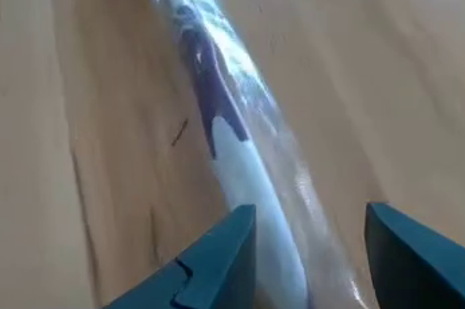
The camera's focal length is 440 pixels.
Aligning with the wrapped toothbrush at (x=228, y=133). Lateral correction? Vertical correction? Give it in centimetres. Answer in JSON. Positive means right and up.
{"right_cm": -2.6, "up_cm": 1.2}

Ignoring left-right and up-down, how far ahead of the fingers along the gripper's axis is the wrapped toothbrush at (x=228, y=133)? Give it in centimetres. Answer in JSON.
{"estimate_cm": 3.2}

